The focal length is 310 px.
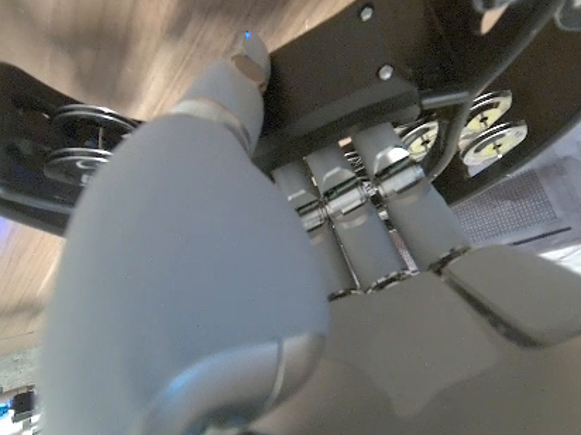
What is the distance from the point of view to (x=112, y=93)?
194 mm

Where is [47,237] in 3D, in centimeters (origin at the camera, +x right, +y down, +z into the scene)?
(-25.1, 1.9, 33.0)

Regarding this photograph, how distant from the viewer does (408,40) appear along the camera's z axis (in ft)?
0.358

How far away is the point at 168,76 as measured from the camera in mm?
196

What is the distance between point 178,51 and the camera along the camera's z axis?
0.598 ft

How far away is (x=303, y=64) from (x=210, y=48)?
0.095 m

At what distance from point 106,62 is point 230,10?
7.2cm

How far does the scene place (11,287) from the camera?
0.425 meters

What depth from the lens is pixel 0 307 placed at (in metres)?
0.484

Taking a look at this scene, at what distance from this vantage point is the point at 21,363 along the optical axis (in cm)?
83.3

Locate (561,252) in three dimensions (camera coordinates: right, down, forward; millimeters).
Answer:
(445, 53, 503)

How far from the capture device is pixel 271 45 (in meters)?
0.198

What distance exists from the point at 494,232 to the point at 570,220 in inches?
4.25

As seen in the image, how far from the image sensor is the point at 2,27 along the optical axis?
144 mm

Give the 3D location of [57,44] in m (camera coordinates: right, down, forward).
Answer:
(-0.114, -0.078, 0.158)

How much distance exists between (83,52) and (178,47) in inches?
1.84

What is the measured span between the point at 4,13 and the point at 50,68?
0.098ft
